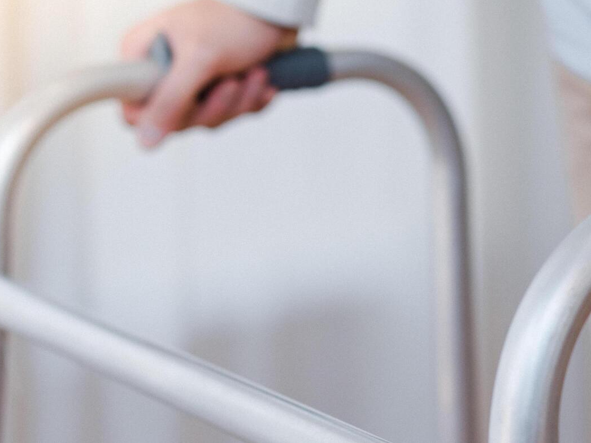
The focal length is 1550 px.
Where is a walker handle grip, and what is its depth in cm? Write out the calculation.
Position in the image: (276, 65)
Edges: (150, 56), (330, 71)
Size in the image = sqrt((330 - 150)^2 + (71 - 56)^2) = 181 px
Physical size ≈ 11.5 cm
Depth = focal length * physical size / size in the image = 1550 * 11.5 / 181 = 98.5 cm
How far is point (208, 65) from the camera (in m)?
0.94
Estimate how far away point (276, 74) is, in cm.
98.1
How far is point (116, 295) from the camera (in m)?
1.38
